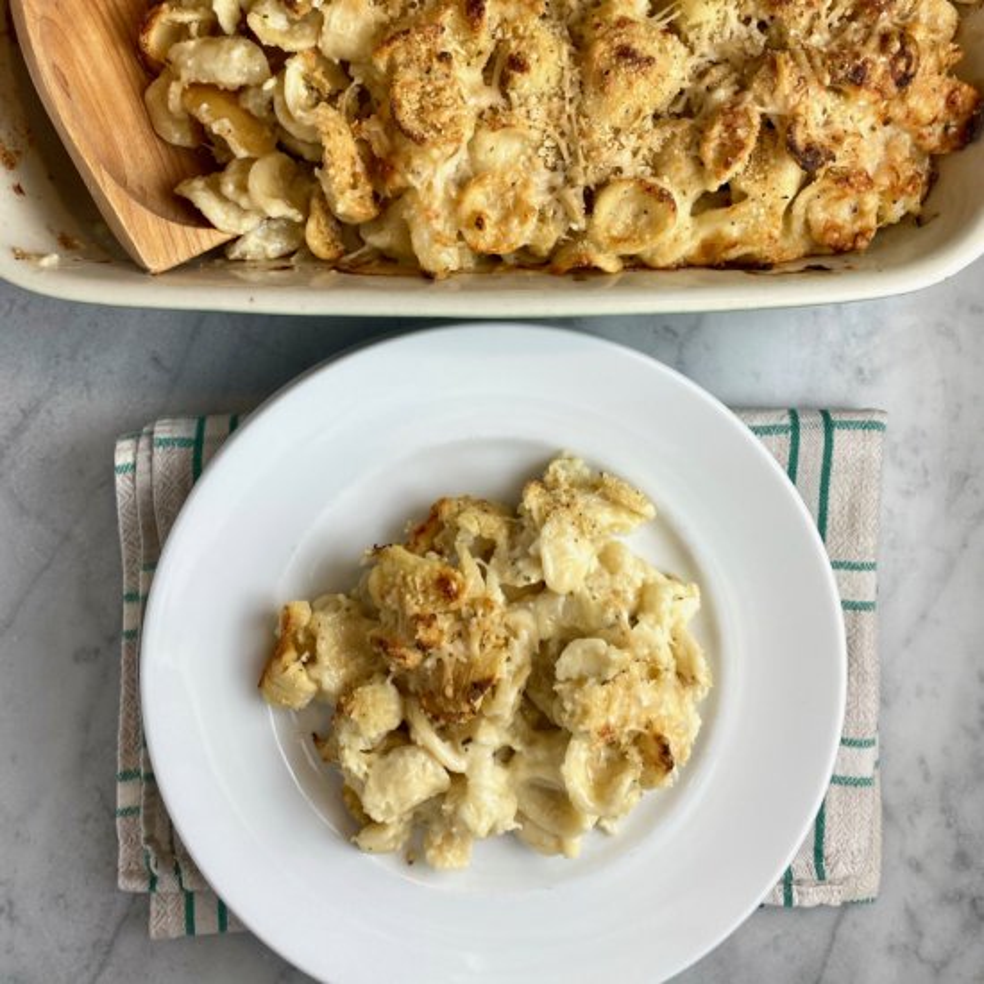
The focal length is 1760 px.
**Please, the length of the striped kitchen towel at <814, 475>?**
0.285 metres

